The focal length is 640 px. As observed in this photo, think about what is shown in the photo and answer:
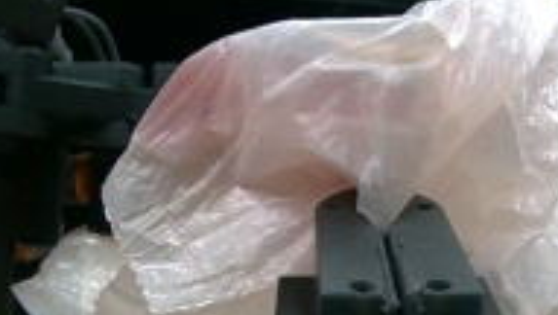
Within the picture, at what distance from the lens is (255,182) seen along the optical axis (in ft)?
0.433

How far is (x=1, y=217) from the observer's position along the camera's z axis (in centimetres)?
23.4

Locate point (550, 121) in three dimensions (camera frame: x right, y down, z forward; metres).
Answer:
(0.057, -0.008, 0.130)

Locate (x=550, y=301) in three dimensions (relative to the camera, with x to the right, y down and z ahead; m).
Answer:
(0.054, 0.029, 0.121)

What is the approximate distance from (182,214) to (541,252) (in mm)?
78

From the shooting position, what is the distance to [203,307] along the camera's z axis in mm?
138

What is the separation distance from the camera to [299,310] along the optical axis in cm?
8.9

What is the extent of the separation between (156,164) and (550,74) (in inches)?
3.48

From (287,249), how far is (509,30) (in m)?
0.062

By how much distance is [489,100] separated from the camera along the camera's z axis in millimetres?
120

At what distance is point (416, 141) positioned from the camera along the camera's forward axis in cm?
11.1

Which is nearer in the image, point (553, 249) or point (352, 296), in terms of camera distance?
point (352, 296)

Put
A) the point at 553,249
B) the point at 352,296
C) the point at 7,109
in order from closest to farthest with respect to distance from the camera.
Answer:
the point at 352,296 < the point at 553,249 < the point at 7,109

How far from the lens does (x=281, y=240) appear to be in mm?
131

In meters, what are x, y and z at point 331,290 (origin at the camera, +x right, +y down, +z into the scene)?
(0.007, 0.017, 0.079)

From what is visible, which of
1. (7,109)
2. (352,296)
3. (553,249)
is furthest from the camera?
(7,109)

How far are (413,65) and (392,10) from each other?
62.86 inches

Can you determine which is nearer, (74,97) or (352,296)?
(352,296)

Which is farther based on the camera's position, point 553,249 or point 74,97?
point 74,97

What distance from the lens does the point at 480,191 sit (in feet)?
0.417

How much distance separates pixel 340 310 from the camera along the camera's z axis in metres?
0.079

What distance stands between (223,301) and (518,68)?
78 mm

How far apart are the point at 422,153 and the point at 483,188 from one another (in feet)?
0.078
